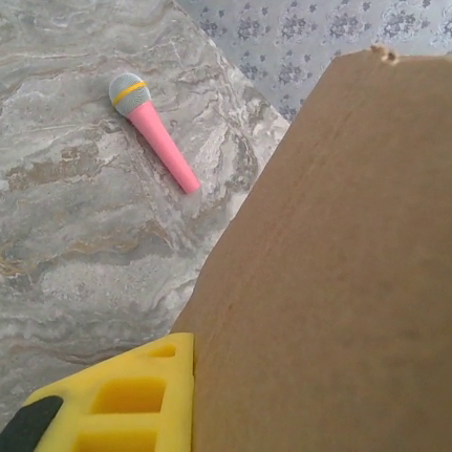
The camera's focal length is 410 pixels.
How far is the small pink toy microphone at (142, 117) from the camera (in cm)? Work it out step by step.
Actual size ≈ 15.3 cm
Edges: (119, 75), (176, 180)
Size in pixels = √((176 − 119)² + (180 − 75)²) = 119 px
Distance from the camera = focal length × actual size ÷ size in pixels = 410 × 15.3 ÷ 119 = 52.7 cm
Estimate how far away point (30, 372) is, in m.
0.37
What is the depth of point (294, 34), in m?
0.74
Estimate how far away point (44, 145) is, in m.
0.47
